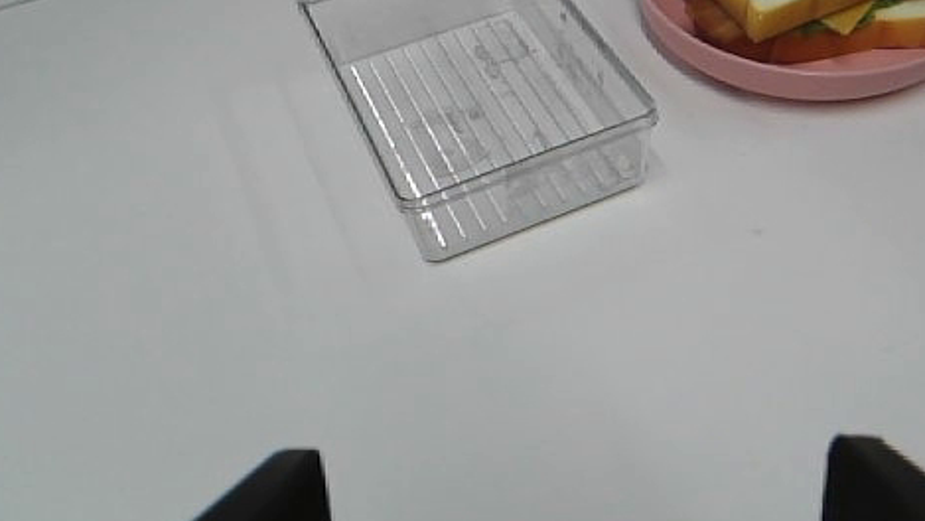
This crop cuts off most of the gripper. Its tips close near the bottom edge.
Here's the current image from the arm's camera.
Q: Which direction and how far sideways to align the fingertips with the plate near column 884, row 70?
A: Right 0.170m.
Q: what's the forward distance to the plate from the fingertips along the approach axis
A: 0.404m.
